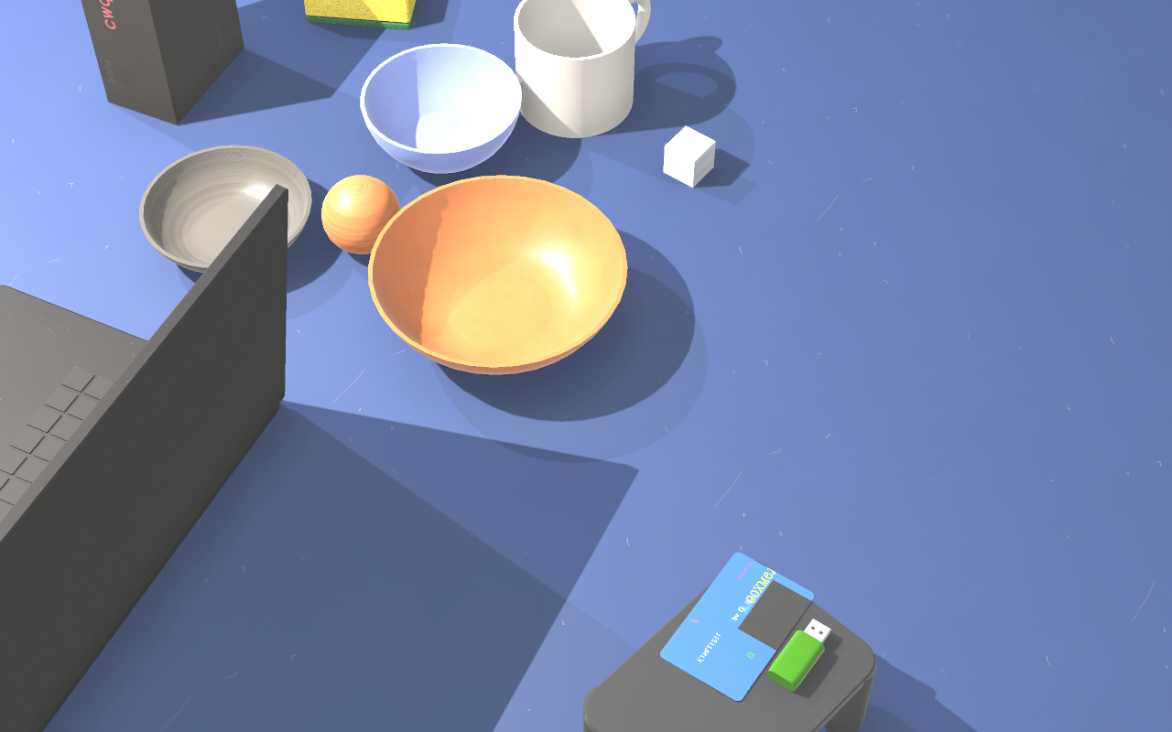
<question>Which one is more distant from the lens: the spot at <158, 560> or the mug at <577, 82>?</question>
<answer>The mug at <577, 82>.</answer>
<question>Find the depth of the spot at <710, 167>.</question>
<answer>About 1.38 m.</answer>
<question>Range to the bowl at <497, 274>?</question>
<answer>About 1.31 m.</answer>
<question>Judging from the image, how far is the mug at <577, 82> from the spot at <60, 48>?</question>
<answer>About 0.43 m.</answer>
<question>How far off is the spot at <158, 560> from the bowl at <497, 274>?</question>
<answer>About 0.32 m.</answer>
